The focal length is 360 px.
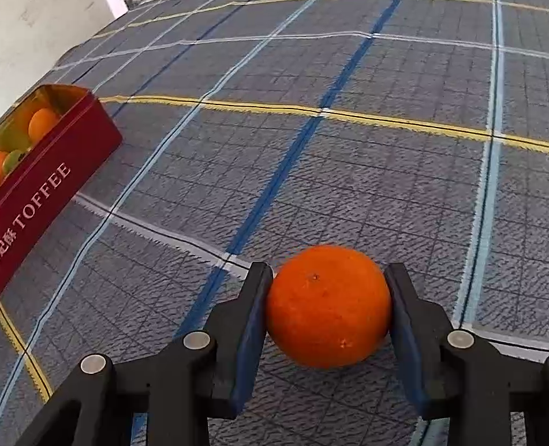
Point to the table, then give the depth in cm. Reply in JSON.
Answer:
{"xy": [445, 147], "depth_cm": 16.4}

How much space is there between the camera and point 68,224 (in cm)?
22.4

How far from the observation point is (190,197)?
19.9cm

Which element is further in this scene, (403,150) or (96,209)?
(96,209)

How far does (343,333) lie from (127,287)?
126 millimetres

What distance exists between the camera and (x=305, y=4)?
341 millimetres

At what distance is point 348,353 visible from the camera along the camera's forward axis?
9.3cm

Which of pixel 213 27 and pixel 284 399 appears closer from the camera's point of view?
pixel 284 399

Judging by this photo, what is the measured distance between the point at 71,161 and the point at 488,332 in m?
0.276

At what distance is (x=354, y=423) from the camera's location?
10.7 cm

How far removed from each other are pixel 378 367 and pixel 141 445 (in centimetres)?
10.2

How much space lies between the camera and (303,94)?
22.7 cm

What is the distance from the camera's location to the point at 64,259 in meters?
0.203

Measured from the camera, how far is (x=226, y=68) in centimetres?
28.8

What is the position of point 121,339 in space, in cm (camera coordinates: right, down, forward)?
(-7.5, 5.7, 15.5)

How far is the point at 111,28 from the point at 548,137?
746mm

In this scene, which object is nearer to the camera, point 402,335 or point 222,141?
point 402,335

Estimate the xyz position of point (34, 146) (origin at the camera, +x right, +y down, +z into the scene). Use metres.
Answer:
(-0.173, -0.047, 0.208)
